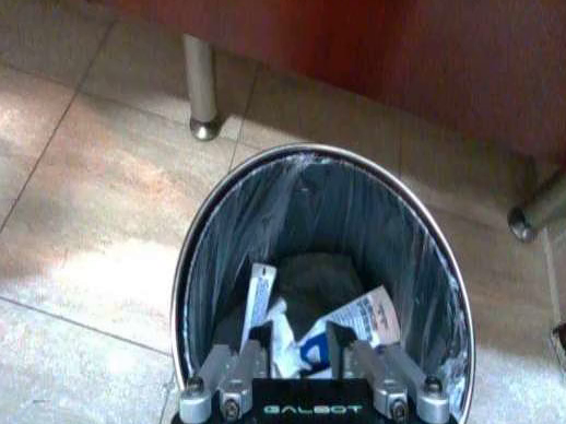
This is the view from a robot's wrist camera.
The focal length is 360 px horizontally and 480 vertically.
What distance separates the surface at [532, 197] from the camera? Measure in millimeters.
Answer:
Roughly 607mm
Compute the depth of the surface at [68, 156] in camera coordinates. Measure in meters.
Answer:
Roughly 0.578m
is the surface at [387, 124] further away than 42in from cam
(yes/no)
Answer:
No
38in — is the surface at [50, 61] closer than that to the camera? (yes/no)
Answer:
Yes
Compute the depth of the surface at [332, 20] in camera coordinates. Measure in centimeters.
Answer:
Roughly 40.2cm
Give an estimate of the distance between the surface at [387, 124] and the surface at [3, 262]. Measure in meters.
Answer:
Roughly 0.653m
